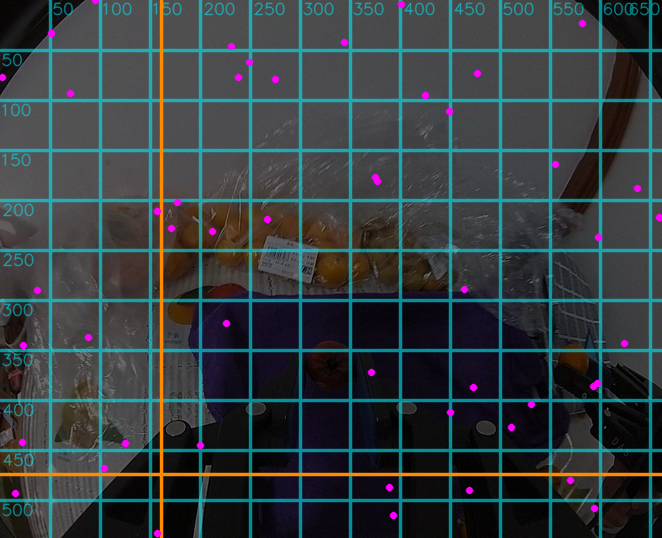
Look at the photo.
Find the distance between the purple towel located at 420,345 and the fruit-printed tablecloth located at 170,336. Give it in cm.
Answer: 24.2cm
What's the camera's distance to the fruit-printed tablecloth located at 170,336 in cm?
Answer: 20.4cm
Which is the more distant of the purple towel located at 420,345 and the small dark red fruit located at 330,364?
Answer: the purple towel
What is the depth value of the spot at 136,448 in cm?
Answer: 12.8cm
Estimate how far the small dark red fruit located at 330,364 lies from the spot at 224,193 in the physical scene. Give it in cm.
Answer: 22.2cm
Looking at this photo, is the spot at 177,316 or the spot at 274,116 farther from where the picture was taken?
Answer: the spot at 274,116
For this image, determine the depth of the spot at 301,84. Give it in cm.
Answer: 24.4cm
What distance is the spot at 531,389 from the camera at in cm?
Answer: 21.8cm
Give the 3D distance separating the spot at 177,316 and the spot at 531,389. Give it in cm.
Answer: 39.0cm
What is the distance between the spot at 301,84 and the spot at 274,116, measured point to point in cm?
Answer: 4.9cm
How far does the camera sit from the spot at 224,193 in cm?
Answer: 25.7cm
